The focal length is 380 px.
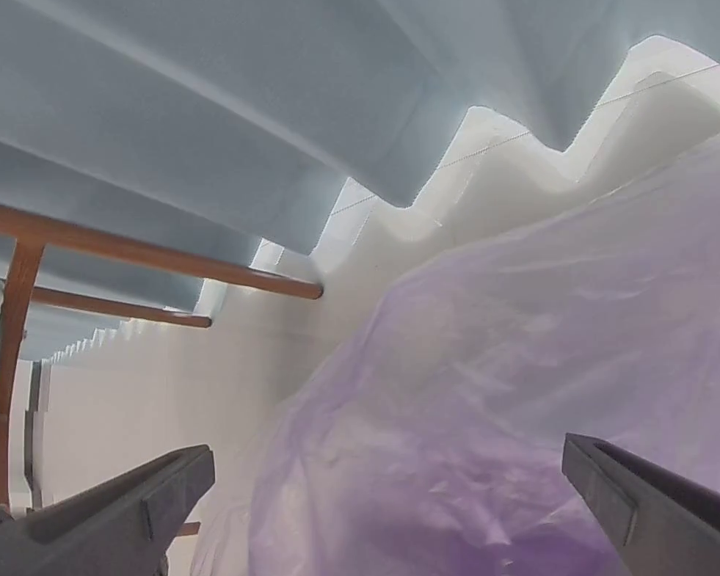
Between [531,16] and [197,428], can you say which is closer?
[531,16]

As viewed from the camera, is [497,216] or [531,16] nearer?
[531,16]

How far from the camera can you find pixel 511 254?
0.39 metres

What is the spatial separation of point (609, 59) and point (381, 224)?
346 mm

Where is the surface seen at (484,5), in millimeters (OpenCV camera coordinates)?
(80, -186, 203)

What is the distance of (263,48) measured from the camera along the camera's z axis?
0.871ft

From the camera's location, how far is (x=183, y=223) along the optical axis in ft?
1.50

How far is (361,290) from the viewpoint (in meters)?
0.53

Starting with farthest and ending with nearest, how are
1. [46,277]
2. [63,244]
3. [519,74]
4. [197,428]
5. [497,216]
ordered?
[197,428] → [46,277] → [497,216] → [63,244] → [519,74]

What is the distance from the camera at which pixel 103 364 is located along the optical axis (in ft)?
4.13

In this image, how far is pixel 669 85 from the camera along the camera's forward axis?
29.7 centimetres

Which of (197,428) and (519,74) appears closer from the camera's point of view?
(519,74)

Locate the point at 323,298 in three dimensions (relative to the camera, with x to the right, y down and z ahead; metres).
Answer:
(-0.055, 0.015, 0.571)

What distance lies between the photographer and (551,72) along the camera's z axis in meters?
0.26

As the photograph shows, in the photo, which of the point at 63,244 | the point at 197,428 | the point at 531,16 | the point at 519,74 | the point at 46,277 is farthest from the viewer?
the point at 197,428

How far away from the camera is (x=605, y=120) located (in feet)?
1.10

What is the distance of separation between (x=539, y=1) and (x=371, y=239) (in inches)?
14.39

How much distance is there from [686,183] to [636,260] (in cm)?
9.3

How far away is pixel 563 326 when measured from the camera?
328mm

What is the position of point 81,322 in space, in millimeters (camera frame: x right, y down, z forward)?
(-944, 126, 1130)

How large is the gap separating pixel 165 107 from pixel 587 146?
446 mm

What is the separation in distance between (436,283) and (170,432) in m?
0.76

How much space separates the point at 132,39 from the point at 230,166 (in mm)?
204
